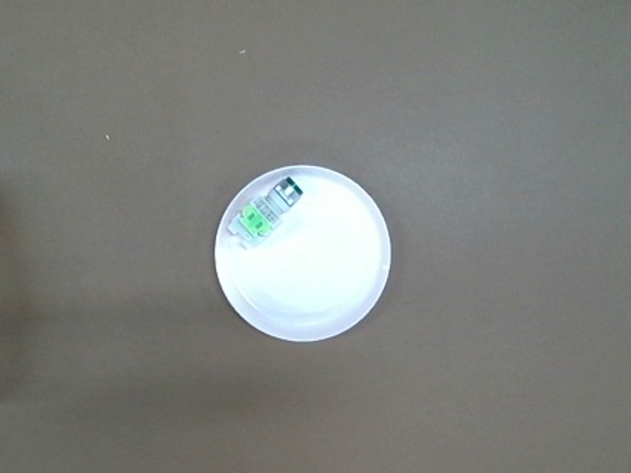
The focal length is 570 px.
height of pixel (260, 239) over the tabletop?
about 2.4cm

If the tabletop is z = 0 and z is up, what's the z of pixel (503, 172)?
about 0.0cm

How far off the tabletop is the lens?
about 61.5cm

